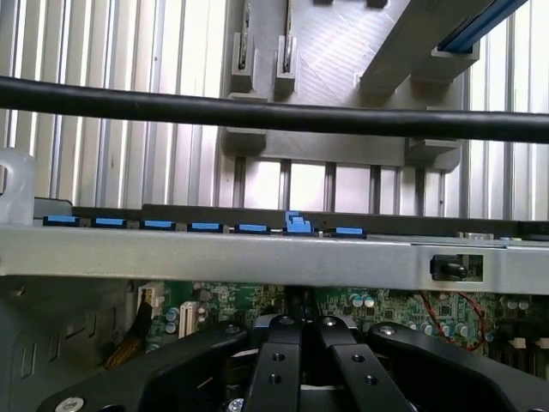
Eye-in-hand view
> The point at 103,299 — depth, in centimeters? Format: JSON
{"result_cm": 21.3}
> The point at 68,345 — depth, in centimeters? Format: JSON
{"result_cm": 17.7}
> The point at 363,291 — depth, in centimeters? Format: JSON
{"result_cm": 27.1}
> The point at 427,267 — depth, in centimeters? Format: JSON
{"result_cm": 12.2}
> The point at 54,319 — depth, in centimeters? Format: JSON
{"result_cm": 16.3}
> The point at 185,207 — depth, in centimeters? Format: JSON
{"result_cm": 27.8}
